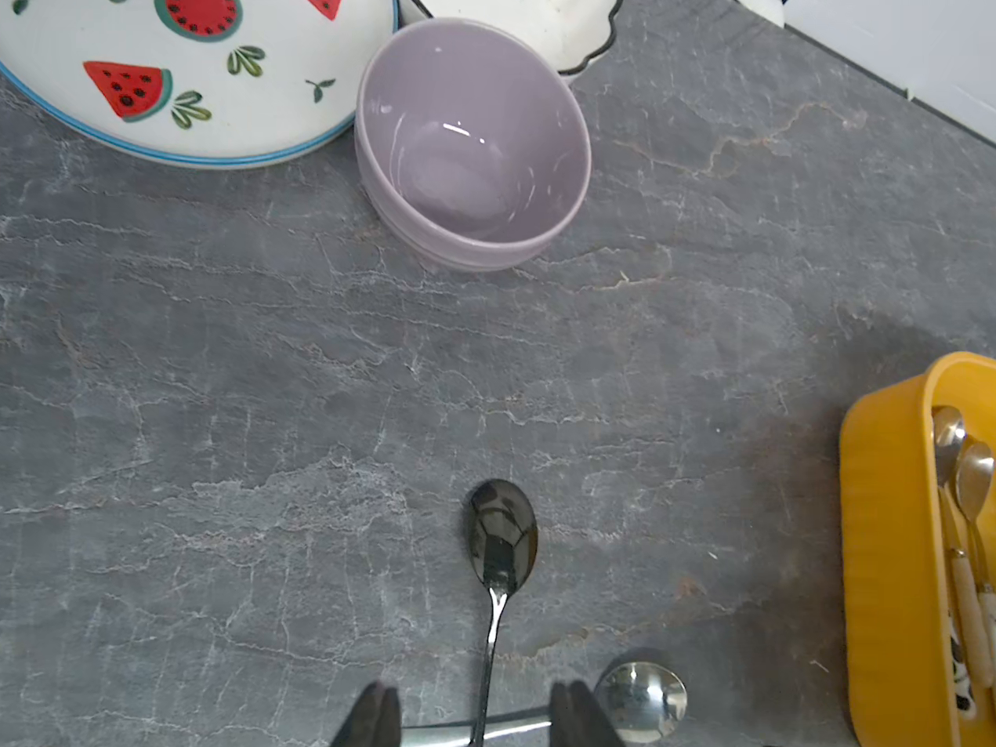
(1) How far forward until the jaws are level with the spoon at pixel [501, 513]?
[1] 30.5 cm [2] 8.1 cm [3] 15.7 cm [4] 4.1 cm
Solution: 3
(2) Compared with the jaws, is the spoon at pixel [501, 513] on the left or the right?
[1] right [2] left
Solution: 1
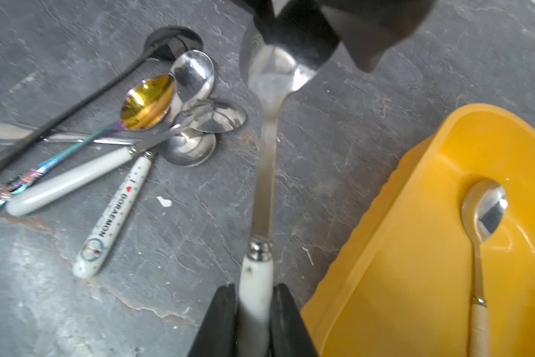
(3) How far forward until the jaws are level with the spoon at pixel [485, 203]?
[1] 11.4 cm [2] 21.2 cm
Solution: 1
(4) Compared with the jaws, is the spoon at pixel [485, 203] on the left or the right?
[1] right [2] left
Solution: 1
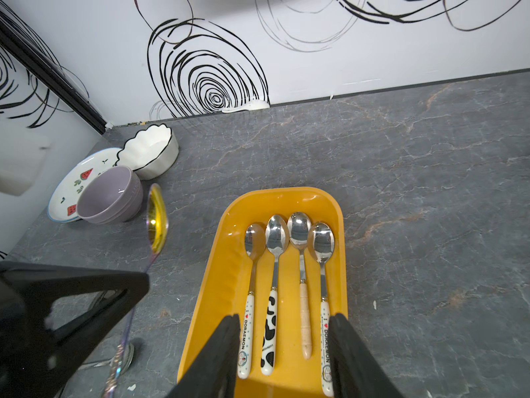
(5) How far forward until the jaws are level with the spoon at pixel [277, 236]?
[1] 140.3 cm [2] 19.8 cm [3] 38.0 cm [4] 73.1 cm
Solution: 2
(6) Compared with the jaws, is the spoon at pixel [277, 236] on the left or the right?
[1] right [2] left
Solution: 2
